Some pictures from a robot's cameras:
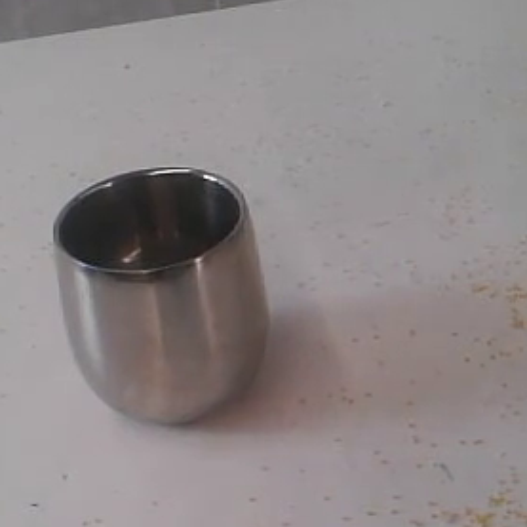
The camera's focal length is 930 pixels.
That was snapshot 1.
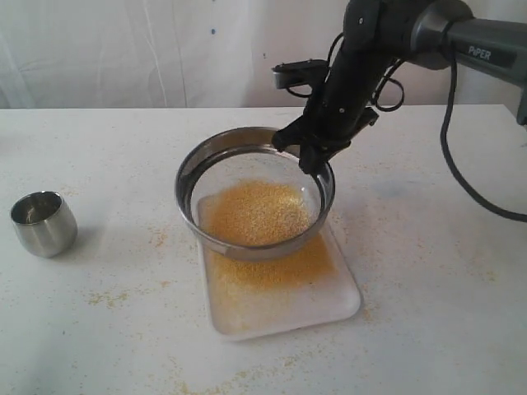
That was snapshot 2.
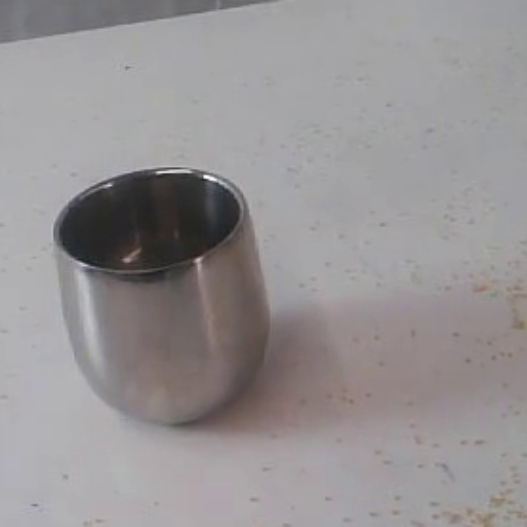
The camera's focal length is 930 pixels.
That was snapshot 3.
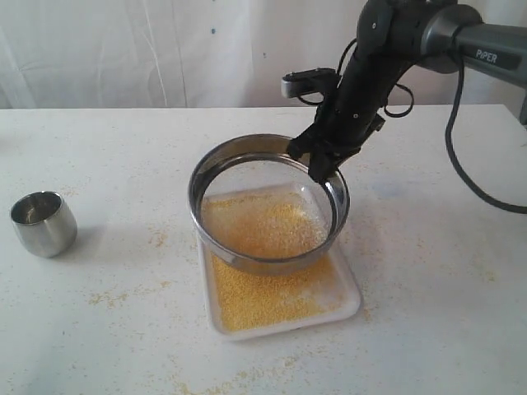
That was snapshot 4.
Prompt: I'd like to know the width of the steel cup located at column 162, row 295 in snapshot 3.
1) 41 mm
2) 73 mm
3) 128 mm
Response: 2

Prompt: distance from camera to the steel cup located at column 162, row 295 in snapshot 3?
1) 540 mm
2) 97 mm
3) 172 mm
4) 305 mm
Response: 4

